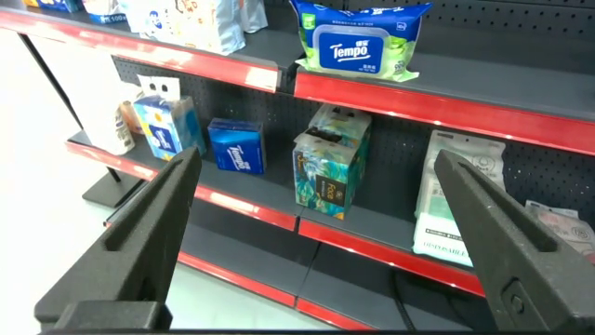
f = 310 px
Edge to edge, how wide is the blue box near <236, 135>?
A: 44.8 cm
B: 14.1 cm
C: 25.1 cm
B

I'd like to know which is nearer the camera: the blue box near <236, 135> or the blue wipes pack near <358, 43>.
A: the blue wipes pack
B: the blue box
A

